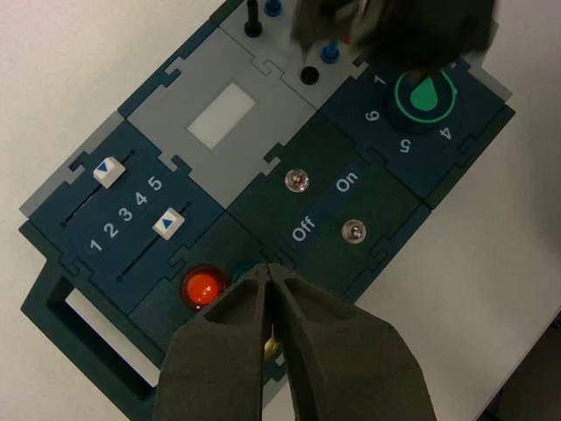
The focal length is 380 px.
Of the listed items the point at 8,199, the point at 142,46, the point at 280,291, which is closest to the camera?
the point at 280,291

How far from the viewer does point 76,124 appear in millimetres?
341

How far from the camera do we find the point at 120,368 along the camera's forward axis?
9.74 inches

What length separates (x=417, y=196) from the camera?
279 mm

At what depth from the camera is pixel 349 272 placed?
0.876ft

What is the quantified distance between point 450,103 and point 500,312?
20.8 cm

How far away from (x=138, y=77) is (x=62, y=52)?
79mm

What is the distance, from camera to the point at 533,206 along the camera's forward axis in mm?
376

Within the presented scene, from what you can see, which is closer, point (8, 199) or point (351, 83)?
point (351, 83)

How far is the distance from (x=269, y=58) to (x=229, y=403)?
0.259m

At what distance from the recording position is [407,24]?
13.2 cm

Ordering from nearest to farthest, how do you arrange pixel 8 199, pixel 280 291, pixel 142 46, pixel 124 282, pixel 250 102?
pixel 280 291 → pixel 124 282 → pixel 250 102 → pixel 8 199 → pixel 142 46

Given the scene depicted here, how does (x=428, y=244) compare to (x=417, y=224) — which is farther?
(x=428, y=244)

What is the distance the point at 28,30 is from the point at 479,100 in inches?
16.02

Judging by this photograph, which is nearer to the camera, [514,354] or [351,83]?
[351,83]

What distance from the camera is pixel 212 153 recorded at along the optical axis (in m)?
0.269

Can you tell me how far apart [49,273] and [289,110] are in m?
0.204

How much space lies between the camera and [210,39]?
279mm

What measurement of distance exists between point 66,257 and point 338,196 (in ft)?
0.637

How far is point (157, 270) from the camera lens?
9.97 inches

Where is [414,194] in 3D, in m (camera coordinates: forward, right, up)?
(0.280, 0.094, 0.011)

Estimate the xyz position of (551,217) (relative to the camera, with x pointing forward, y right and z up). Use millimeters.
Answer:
(377, 251, -7)

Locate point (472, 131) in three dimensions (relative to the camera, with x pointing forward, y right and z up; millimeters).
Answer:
(289, 138, 58)
